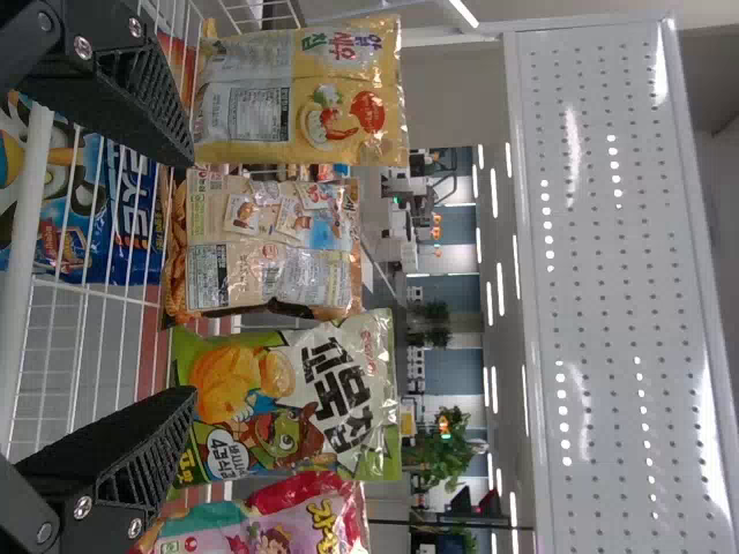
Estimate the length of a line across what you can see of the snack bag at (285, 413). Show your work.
Actual size ~ 12.8 cm
Edge pixels: (282, 331), (287, 468)
Apparent size = sqrt((287 - 282)**2 + (468 - 331)**2) = 137 px
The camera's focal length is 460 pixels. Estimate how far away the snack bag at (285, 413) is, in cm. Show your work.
Depth = focal length * actual size / apparent size = 460 * 12.8 / 137 = 43.0 cm
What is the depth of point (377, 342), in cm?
46.6
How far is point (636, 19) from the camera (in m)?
0.515
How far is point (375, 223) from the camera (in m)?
6.504
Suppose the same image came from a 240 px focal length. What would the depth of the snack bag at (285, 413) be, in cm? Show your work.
Depth = focal length * actual size / apparent size = 240 * 12.8 / 137 = 22.4 cm
